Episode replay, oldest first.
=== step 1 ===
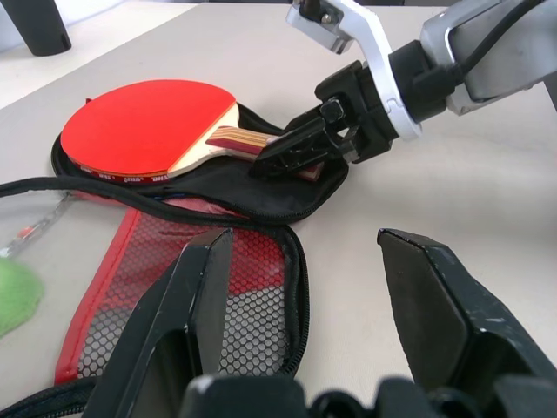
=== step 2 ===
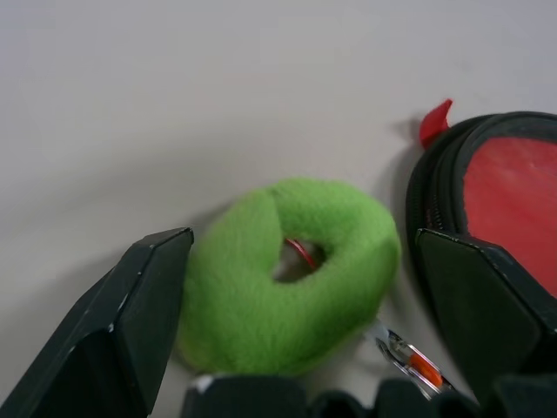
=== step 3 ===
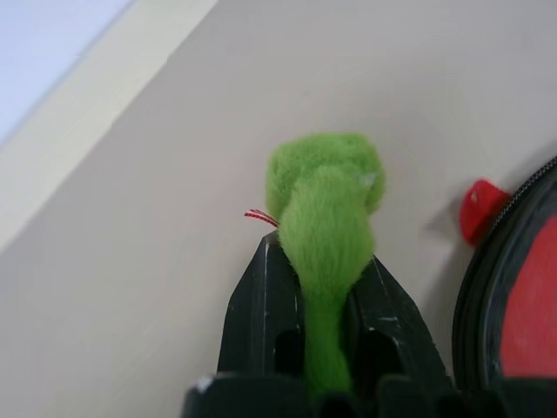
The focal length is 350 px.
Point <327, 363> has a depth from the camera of 66 millimeters.
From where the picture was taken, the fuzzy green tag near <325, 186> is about 78 millimeters away.
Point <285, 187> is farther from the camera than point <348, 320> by 22 millimeters.
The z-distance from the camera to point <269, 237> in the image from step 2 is 98 millimeters.
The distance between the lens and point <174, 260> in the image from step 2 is 85 millimeters.
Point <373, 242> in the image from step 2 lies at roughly 105 millimeters from the camera.
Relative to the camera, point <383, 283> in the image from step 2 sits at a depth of 103 millimeters.
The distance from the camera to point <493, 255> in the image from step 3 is 121 millimeters.
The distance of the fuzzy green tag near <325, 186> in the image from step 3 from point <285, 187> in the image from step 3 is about 15 millimeters.
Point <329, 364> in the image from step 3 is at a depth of 66 millimeters.
